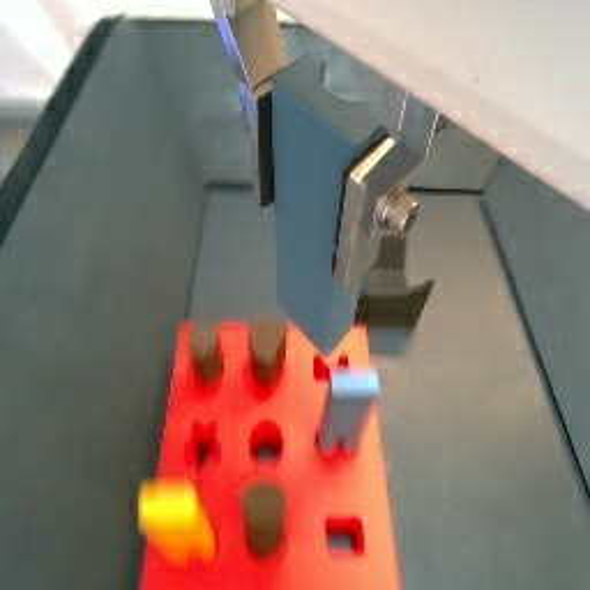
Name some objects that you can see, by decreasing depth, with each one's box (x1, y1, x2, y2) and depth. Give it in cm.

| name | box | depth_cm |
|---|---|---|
| dark curved plastic part | [355, 237, 433, 327] | 47.1 |
| red peg board | [141, 323, 401, 590] | 38.1 |
| brown cylindrical peg | [249, 318, 288, 385] | 38.0 |
| brown cylindrical peg | [189, 323, 224, 383] | 37.8 |
| light blue block | [330, 369, 380, 401] | 30.1 |
| brown cylindrical peg | [242, 482, 286, 558] | 25.4 |
| yellow peg | [138, 479, 217, 565] | 24.9 |

